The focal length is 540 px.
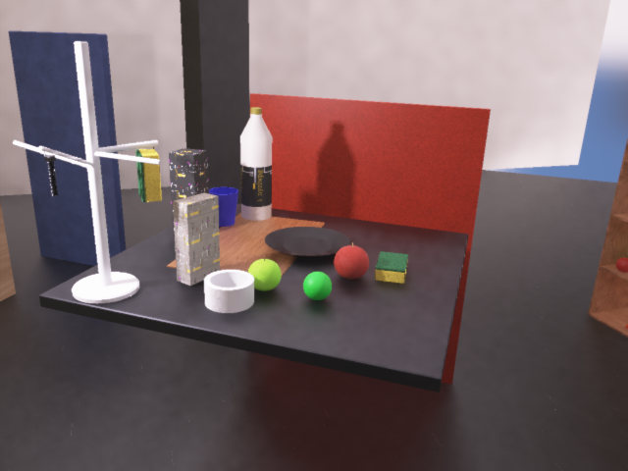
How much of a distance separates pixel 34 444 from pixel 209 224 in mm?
1013

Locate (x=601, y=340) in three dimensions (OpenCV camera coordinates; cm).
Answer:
(123.4, 44.8, 230.7)

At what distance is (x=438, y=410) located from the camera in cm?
181.7

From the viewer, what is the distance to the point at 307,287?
1055 mm

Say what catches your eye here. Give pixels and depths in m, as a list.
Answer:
- box (196,237): 1.100 m
- bottle (256,169): 1.496 m
- sponge (392,267): 1.171 m

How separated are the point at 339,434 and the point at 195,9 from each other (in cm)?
180.7

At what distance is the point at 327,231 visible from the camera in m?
1.428

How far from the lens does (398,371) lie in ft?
2.811

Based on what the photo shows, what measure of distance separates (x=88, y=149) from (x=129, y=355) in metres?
1.287

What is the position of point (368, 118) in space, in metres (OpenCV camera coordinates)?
(0.178, -0.384, 1.762)

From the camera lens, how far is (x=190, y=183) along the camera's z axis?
52.85 inches

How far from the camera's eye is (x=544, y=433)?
1.727 m

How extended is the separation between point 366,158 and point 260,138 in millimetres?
464

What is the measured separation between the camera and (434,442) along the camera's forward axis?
5.482ft

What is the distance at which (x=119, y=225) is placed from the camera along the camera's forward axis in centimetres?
274.3

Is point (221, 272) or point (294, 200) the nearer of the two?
point (221, 272)

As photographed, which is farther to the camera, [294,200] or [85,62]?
[294,200]

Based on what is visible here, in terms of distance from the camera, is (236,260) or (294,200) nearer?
(236,260)
